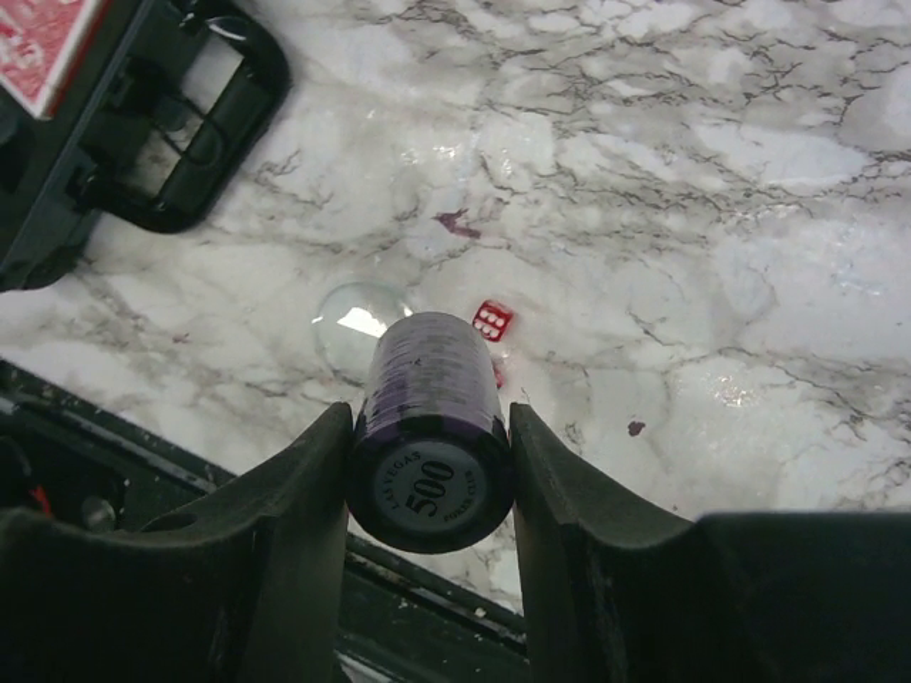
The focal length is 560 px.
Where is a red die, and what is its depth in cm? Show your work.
Position in the image: (491, 319)
Endpoints: (476, 313), (506, 328)
Apparent span = √((506 − 476)² + (328 − 313)²) = 34 px
Real span ≈ 1.8 cm
Distance from the camera = focal length × real span ÷ apparent span = 560 × 1.8 ÷ 34 = 29.6 cm
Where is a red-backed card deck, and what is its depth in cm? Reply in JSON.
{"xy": [46, 34], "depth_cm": 28.0}
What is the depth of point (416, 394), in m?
0.13
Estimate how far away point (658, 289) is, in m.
0.28
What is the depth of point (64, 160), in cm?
30.0
